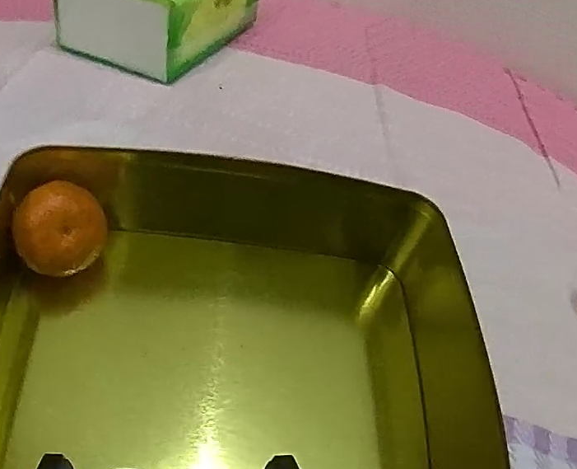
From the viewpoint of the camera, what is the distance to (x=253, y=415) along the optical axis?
0.178 metres

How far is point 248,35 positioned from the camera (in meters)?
0.390

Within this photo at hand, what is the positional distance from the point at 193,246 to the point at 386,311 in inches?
3.59

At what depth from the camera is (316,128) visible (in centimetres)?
31.3

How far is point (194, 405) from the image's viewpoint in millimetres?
174

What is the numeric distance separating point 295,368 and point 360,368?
28 mm

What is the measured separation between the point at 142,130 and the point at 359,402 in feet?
0.608

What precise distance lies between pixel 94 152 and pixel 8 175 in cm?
3.4

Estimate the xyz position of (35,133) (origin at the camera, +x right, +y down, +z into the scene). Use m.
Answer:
(-0.137, -0.062, 0.257)

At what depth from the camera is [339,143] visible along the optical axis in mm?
309

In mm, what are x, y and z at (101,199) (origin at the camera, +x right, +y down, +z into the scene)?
(-77, -16, 203)

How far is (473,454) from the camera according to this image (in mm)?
156

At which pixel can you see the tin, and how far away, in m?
(460,306), 0.183 m

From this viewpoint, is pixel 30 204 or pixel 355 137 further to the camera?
pixel 355 137

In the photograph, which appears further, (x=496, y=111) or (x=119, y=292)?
(x=496, y=111)

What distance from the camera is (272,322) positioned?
0.207m

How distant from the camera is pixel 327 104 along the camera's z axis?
337mm

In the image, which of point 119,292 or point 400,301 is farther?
point 400,301
